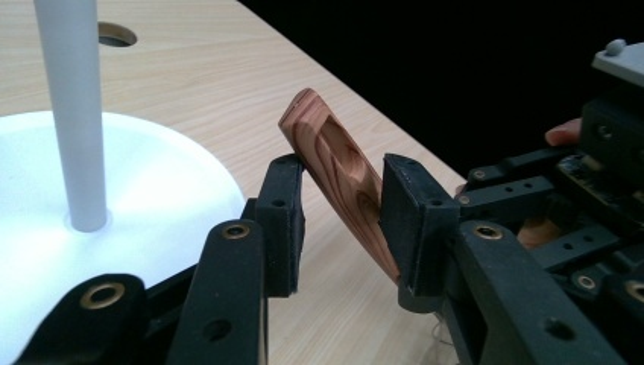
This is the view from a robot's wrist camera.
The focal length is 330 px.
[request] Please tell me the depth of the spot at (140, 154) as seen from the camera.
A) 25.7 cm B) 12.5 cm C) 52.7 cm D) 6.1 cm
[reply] A
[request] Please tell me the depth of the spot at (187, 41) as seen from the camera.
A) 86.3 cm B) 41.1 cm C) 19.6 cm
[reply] B
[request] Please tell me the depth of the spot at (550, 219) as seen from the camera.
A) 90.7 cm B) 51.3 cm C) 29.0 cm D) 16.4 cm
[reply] D
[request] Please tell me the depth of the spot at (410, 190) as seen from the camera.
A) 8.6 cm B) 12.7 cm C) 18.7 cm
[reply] A
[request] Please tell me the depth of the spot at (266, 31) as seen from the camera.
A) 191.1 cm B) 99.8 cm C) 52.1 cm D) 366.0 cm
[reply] C
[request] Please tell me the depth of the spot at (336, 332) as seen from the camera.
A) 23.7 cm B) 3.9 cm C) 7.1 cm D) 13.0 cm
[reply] A
